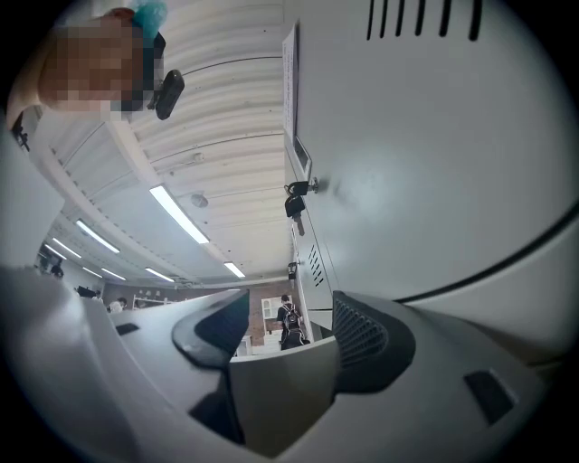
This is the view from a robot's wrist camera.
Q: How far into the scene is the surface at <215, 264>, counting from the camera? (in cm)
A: About 356.4 cm.
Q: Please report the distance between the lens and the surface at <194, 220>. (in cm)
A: Estimated at 204.7 cm.
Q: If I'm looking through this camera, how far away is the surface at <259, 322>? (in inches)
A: Somewhere near 144.7 in.
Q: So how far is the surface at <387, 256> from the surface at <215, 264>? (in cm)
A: 422.8 cm
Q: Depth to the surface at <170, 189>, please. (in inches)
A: Roughly 58.2 in from the viewpoint.
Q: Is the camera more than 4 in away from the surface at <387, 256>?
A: no
